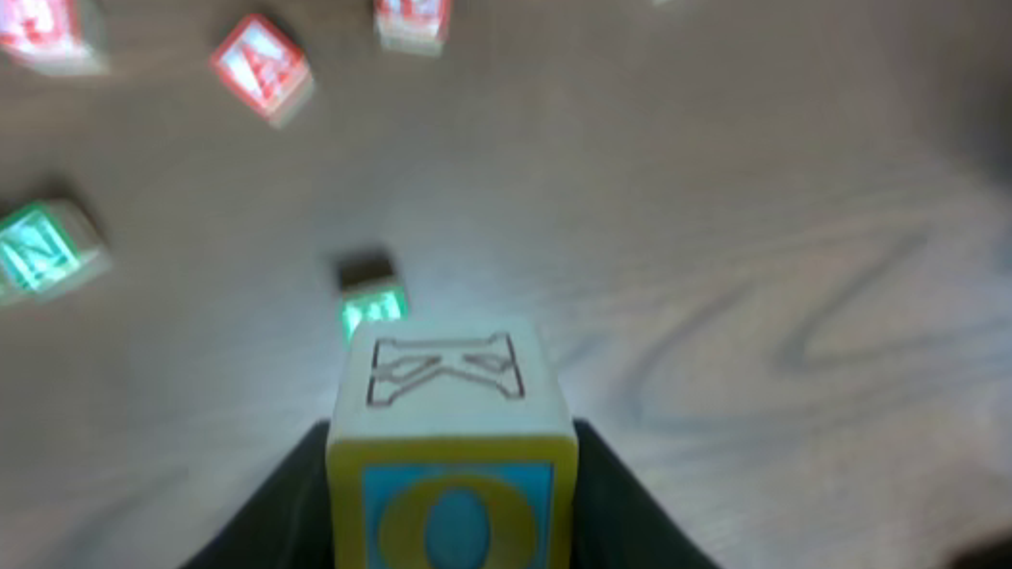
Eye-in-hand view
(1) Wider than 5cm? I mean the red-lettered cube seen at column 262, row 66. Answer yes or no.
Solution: no
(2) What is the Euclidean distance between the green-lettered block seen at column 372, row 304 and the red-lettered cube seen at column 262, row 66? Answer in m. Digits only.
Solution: 0.114
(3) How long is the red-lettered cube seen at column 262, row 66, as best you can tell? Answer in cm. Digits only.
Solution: 4.6
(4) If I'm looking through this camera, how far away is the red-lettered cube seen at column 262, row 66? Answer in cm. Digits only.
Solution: 26.9
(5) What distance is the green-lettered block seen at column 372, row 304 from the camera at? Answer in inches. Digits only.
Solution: 11.1
